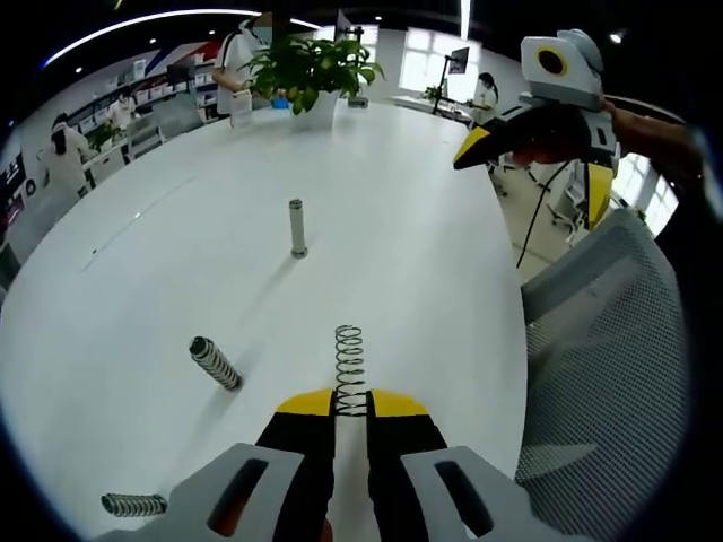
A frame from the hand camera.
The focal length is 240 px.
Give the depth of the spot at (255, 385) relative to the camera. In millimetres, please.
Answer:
145
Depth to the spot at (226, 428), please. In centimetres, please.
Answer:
12.0
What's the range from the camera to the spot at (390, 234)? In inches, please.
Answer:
10.6
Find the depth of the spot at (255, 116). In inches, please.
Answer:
33.0
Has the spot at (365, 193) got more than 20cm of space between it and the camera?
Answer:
Yes
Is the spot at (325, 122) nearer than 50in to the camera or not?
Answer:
Yes
